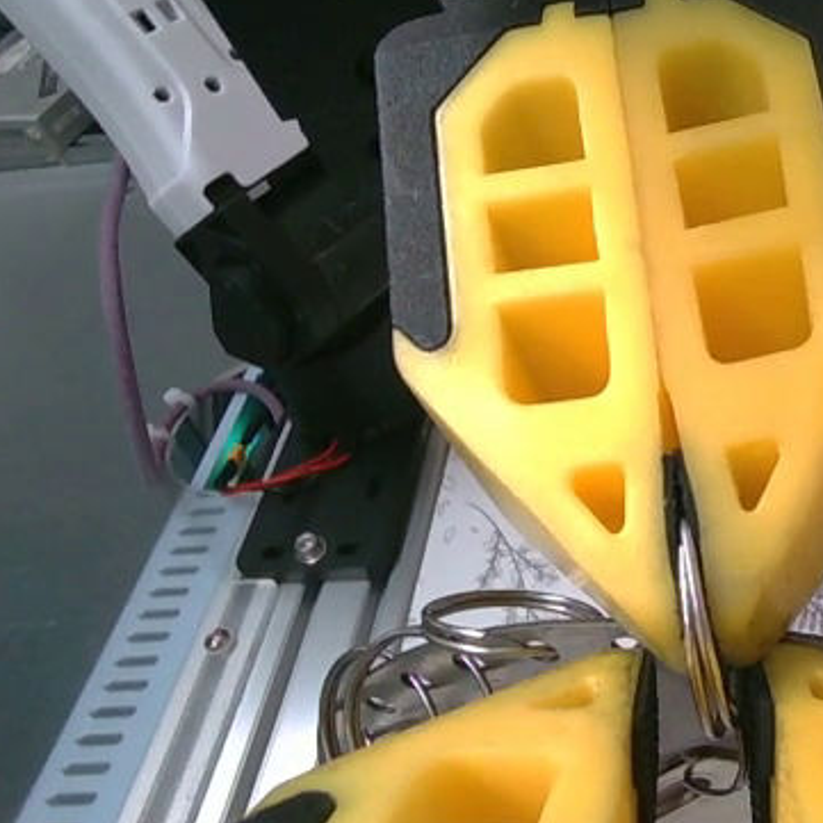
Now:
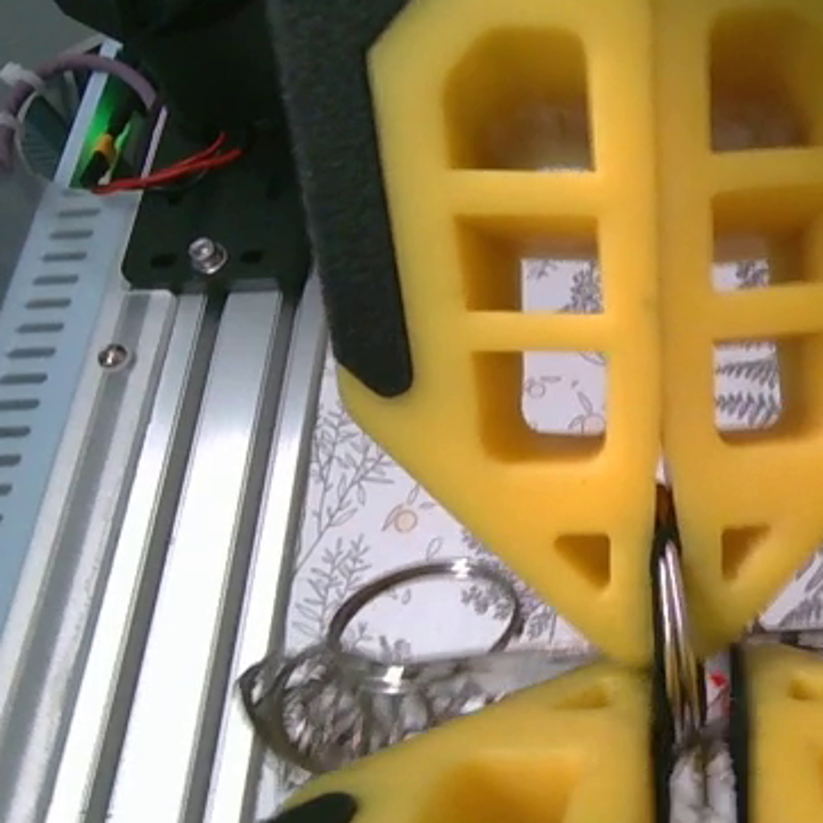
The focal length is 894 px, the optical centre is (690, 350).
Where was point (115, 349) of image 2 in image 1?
[220, 634]
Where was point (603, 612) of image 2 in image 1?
moved
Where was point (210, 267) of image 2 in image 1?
[311, 559]
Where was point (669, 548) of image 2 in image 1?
moved
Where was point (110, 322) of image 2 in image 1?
[219, 609]
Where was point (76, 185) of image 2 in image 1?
[209, 487]
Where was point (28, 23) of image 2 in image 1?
[191, 356]
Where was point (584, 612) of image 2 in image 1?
moved
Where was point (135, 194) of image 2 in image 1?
[256, 495]
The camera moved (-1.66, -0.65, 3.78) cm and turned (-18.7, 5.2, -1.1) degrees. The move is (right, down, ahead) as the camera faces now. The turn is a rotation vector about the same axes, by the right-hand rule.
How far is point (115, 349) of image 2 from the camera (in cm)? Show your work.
Match in image 1: (220, 634)
Lens distortion: too large to triangulate
Estimated depth ≈ 33.1 cm
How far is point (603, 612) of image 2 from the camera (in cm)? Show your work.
Match in image 1: it moved, so can't triangulate
Estimated depth ≈ 7.8 cm
